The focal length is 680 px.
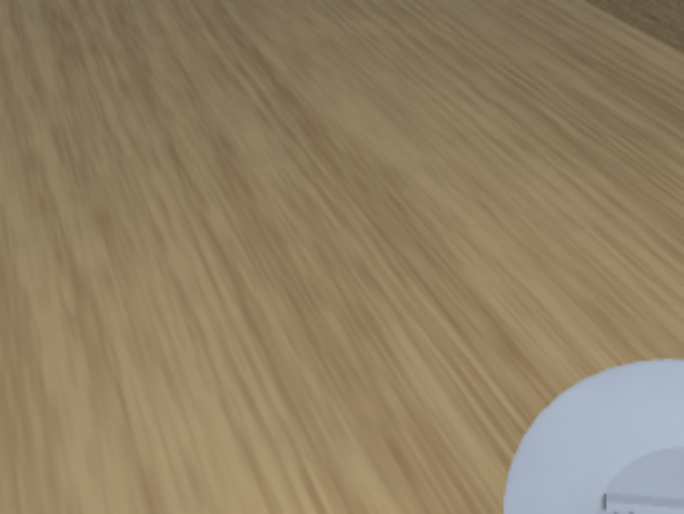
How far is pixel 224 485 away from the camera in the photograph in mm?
279

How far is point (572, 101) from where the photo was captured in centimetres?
52.2

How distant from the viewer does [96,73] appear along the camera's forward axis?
23.27 inches

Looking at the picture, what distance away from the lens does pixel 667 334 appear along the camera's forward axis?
0.313 metres

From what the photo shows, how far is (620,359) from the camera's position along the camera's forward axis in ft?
0.997

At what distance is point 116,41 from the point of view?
2.107 ft

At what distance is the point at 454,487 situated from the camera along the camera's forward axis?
26.2 cm

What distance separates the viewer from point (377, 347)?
329 millimetres
